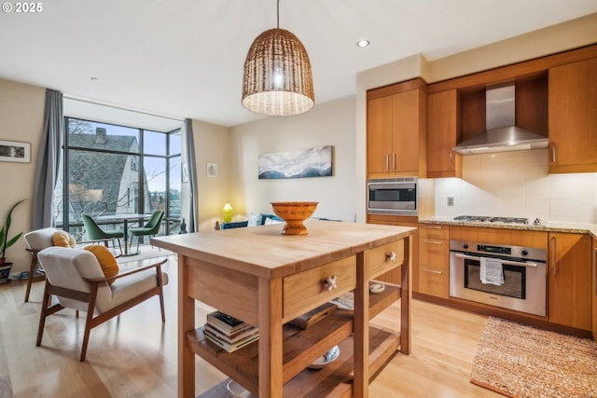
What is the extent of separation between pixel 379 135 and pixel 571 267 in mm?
2131

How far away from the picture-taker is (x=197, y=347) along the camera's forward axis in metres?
1.33

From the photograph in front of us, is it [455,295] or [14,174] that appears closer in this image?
[455,295]

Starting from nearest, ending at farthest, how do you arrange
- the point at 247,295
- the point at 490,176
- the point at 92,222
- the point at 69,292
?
the point at 247,295 < the point at 69,292 < the point at 490,176 < the point at 92,222

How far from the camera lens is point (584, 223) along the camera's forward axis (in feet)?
8.44

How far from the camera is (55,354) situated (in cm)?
202

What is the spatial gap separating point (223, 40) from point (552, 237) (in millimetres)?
3519

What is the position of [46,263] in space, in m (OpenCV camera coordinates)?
(-1.88, 0.48, 2.04)

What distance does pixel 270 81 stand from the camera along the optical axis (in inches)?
56.4

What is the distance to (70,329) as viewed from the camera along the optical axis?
94.7 inches

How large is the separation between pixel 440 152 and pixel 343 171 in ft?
4.96

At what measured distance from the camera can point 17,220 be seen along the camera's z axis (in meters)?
3.83

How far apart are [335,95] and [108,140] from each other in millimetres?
4779

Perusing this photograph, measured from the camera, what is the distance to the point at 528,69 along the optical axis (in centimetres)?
262

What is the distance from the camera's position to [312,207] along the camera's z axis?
1.59 metres

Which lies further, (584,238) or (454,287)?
(454,287)

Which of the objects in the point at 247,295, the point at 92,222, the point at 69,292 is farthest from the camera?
the point at 92,222

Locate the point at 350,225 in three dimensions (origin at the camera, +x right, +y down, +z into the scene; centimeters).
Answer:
(40, 20, 210)

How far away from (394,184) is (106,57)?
3541 mm

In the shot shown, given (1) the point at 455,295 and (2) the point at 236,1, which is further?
(1) the point at 455,295

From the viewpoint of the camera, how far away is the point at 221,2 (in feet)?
7.25

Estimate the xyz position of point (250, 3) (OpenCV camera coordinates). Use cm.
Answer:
(-39, -158, 222)

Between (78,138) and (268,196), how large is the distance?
3846 mm
